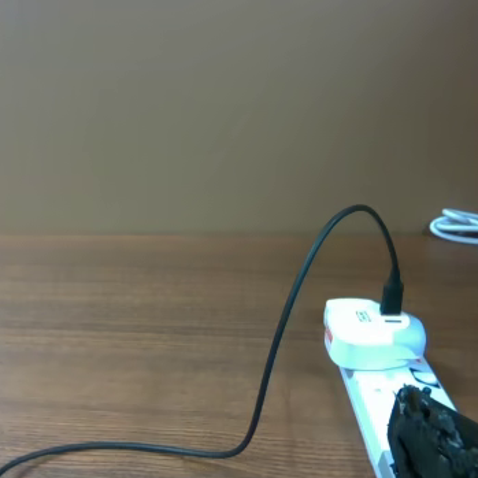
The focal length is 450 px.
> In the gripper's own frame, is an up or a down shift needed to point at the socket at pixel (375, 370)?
The gripper should go down.
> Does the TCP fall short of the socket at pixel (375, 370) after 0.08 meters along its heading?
yes
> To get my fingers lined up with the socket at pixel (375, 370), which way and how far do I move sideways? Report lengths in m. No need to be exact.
0.15 meters to the right, roughly.
